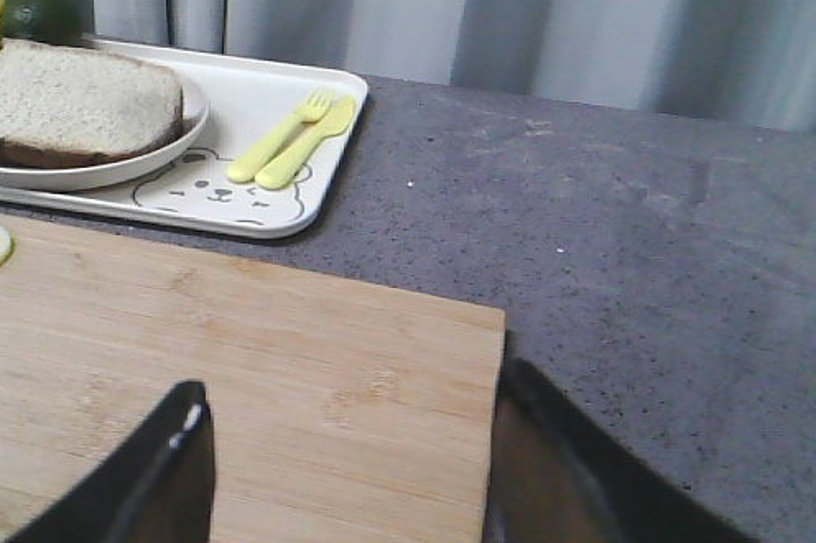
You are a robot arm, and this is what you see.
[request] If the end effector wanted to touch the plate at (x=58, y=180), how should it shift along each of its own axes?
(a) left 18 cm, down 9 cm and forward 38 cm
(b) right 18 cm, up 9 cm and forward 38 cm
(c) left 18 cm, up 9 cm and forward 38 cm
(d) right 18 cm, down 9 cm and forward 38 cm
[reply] (a) left 18 cm, down 9 cm and forward 38 cm
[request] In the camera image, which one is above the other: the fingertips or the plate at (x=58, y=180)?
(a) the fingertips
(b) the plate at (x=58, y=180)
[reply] (b) the plate at (x=58, y=180)
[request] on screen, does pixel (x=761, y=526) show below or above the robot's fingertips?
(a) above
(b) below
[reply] (b) below
